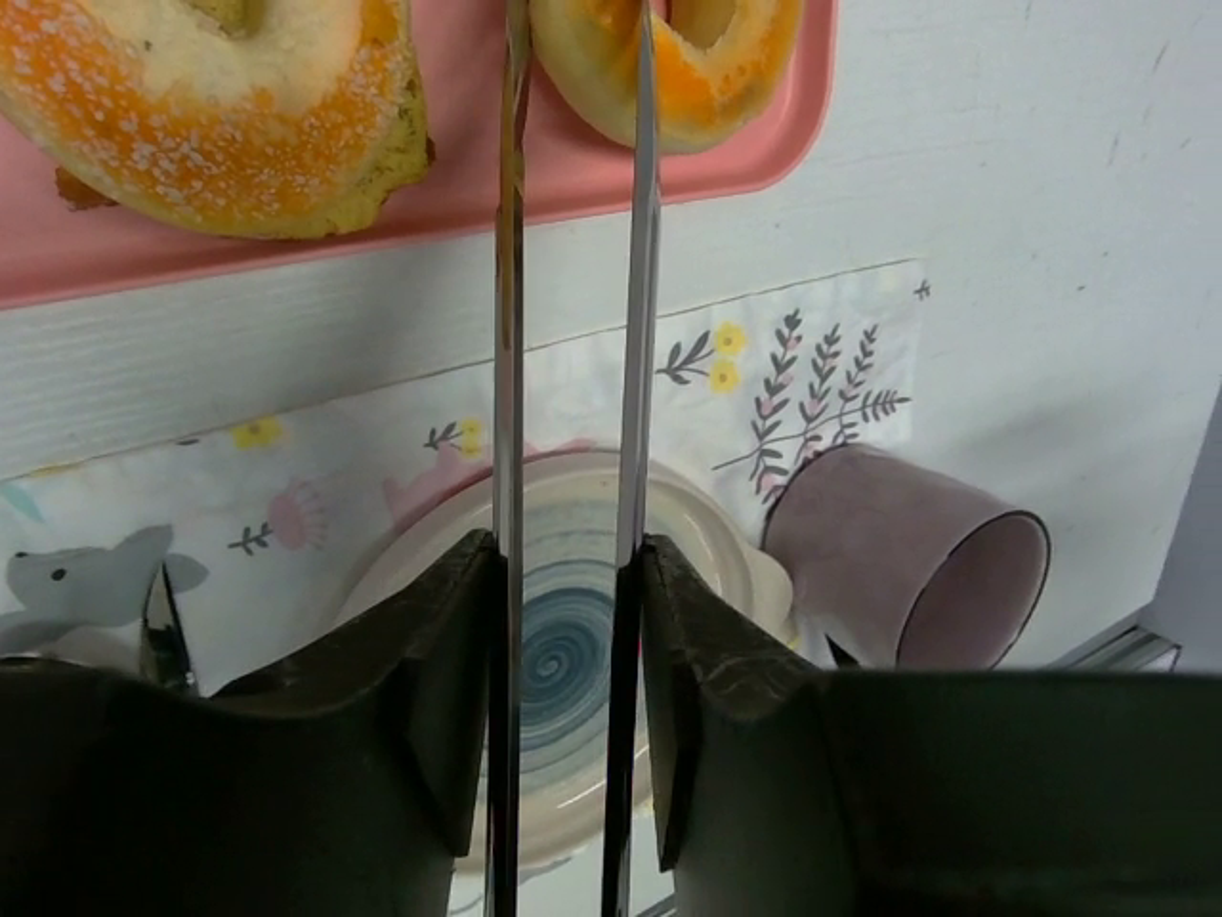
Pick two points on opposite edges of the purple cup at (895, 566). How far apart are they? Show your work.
Real span ≈ 11.8 cm
Edges: (773, 515), (1026, 622)
Apparent span = sqrt((1026 - 773)^2 + (622 - 515)^2) = 275 px
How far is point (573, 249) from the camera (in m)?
0.25
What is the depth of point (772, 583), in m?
0.33
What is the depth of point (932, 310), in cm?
34.6
